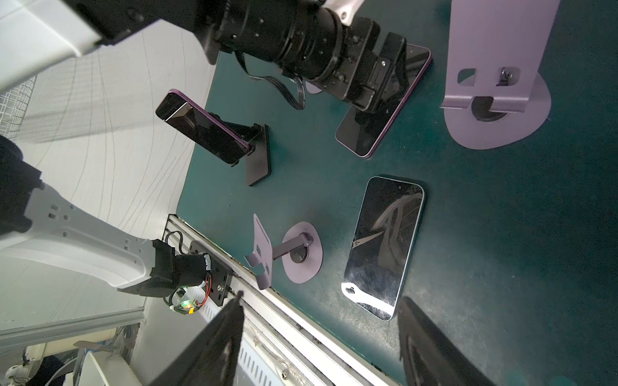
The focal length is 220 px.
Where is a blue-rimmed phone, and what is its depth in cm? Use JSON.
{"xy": [385, 247], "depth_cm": 25.2}
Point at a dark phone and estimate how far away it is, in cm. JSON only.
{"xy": [203, 133], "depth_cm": 38.3}
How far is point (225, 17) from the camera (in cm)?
14.8
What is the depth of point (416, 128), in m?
0.265
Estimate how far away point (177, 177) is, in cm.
70.9
